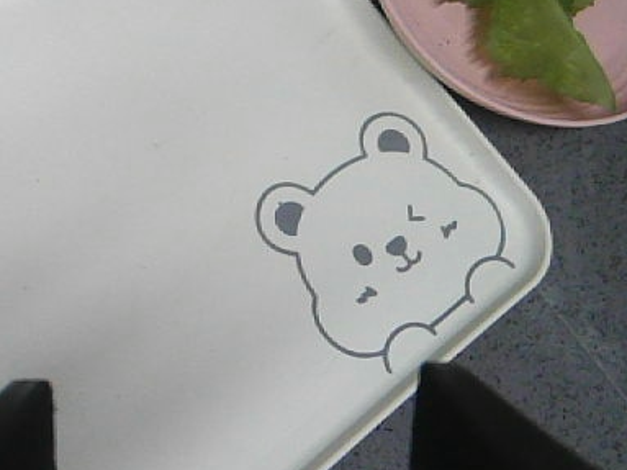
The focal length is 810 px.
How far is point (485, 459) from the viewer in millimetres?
95

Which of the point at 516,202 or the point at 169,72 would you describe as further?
the point at 516,202

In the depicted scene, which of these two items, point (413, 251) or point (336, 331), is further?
point (413, 251)

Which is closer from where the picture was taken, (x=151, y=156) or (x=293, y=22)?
(x=151, y=156)

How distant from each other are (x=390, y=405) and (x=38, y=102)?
20.5 centimetres

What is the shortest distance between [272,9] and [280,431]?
20.8 cm

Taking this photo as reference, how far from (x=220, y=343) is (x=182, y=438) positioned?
4.3 cm

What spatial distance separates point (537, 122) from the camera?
418mm

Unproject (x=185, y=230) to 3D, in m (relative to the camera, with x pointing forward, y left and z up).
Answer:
(0.360, 0.057, 0.002)

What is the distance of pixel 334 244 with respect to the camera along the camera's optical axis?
381 mm

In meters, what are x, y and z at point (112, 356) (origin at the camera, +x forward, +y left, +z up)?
(0.332, 0.084, -0.051)

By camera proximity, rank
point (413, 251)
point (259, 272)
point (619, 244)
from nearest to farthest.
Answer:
1. point (259, 272)
2. point (413, 251)
3. point (619, 244)

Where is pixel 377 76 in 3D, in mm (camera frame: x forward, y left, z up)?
(417, -32, 81)

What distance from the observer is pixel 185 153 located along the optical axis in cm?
37.1

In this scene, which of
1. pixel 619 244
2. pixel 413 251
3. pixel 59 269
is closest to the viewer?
pixel 59 269

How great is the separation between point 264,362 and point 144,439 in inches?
2.38

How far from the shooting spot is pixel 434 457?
0.112 m

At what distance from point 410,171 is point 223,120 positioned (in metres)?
0.096

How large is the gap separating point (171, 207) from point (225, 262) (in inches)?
1.38

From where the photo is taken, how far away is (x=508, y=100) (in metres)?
0.431

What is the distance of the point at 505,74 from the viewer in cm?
43.4

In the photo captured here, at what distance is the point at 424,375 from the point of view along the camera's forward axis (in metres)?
0.117

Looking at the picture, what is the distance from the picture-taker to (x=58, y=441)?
31.5 centimetres
